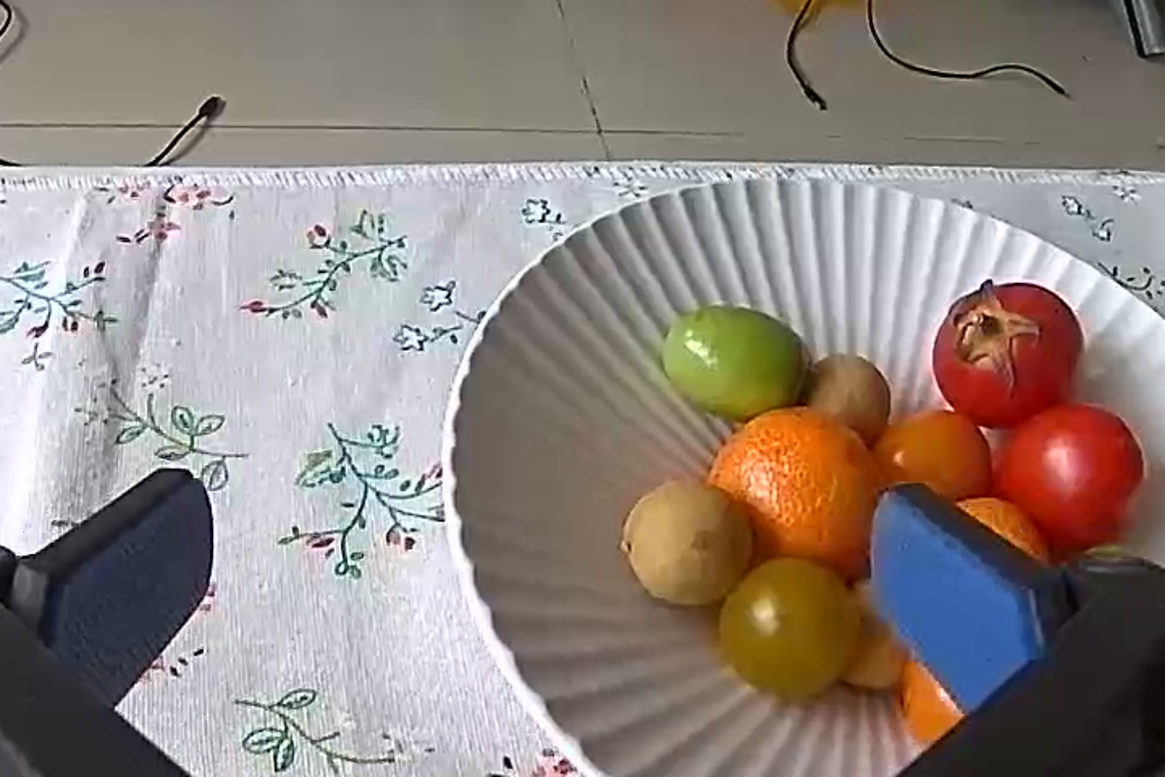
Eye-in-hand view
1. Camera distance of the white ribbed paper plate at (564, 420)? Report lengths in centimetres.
About 26.6 centimetres.
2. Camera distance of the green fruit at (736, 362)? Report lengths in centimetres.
About 27.1 centimetres.
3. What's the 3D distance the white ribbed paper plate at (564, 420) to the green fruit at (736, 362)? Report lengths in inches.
~1.6 inches
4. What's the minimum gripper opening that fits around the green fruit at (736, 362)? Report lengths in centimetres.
About 3.3 centimetres.
